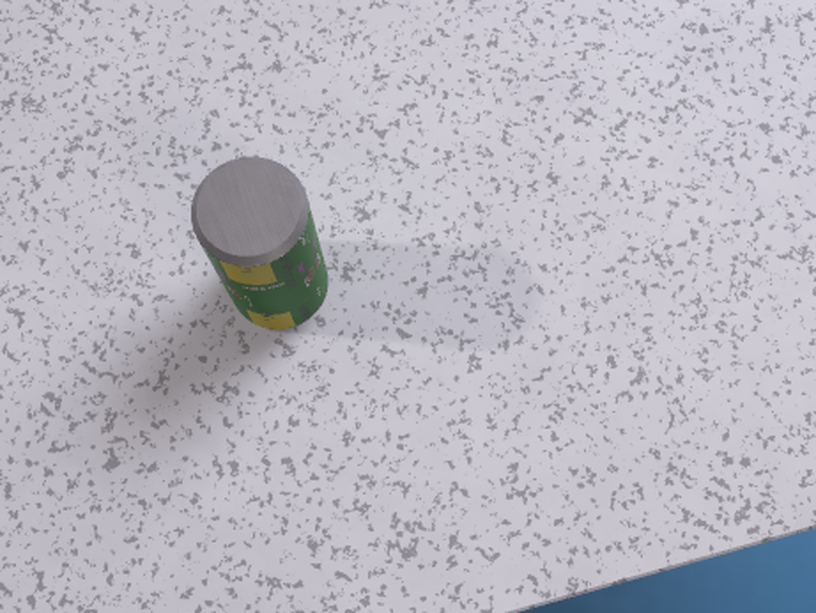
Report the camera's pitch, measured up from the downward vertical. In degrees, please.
19 degrees.
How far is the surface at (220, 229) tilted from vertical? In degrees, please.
90 degrees.
